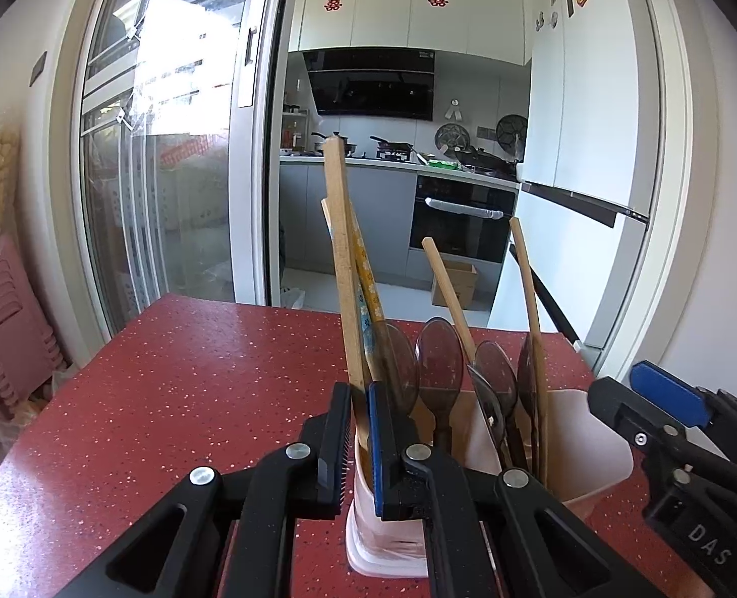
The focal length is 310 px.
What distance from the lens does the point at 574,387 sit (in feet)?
1.182

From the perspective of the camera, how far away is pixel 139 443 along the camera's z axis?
22.3cm

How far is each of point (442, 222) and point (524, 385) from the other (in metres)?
1.718

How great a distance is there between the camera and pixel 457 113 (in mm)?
1879

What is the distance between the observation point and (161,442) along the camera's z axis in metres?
0.232

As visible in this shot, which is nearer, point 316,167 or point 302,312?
point 302,312

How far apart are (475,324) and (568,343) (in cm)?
117.1

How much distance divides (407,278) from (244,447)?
1.772 m

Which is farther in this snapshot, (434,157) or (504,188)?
(434,157)

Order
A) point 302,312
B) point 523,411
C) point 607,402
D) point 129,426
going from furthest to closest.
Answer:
1. point 302,312
2. point 129,426
3. point 523,411
4. point 607,402

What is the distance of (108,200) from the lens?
58.1 cm

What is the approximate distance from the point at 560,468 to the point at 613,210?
511 mm

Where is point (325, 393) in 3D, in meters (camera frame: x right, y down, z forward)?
(-0.047, 0.105, 0.333)

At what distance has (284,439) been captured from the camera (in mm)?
268

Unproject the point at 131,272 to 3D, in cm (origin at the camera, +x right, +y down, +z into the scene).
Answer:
(-59.0, -7.2, 61.3)

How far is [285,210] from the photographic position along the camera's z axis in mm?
1953

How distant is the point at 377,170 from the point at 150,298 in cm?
144.5

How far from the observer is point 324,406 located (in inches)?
12.36

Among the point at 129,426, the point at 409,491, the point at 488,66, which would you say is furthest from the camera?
the point at 488,66

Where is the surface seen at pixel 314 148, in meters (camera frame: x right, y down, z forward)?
(-0.373, -1.062, 1.985)

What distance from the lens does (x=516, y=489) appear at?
0.059 metres

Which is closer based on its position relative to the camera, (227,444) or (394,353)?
(394,353)

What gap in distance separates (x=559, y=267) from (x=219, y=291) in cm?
83.1
